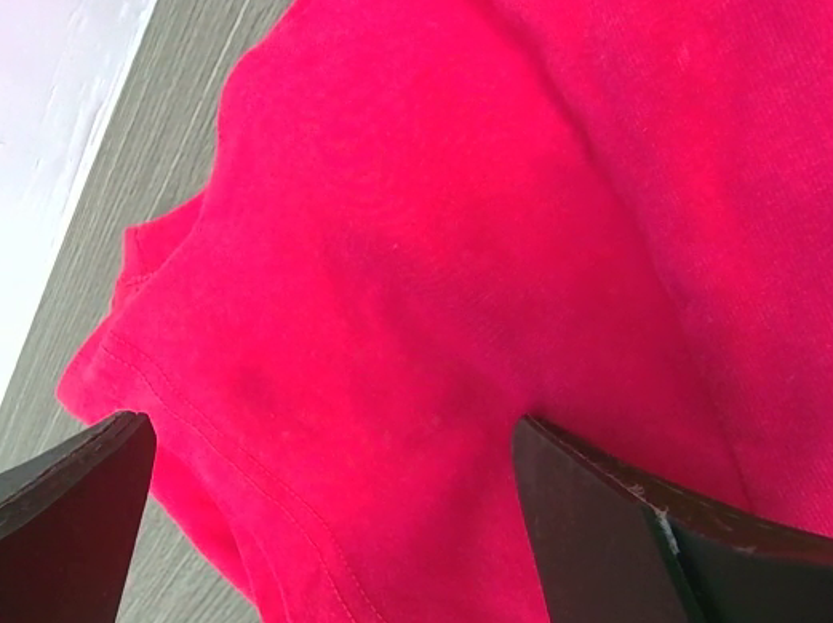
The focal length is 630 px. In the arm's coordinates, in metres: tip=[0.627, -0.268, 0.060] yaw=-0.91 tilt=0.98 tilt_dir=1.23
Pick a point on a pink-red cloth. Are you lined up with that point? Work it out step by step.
Pink-red cloth: pixel (507, 192)
Where the gripper would land if it went straight down: (383, 414)
Gap right in the image ~ 0.032 m
Gap up in the image ~ 0.055 m
Image right, in the arm's axes = (cos(yaw), sin(yaw)) = (cos(-0.91), sin(-0.91)) = (0.614, -0.790)
Image up, in the arm's axes = (-sin(yaw), cos(yaw)) = (0.790, 0.614)
Move = gap right * image right + gap up * image up = 0.032 * (0.614, -0.790) + 0.055 * (0.790, 0.614) = (0.063, 0.008) m
Target = tip + move = (0.627, -0.268) + (0.063, 0.008) = (0.690, -0.260) m
Length of the move = sqrt(0.063**2 + 0.008**2) = 0.064 m
Lined up (within 0.02 m)? 0.064 >= 0.02, so no
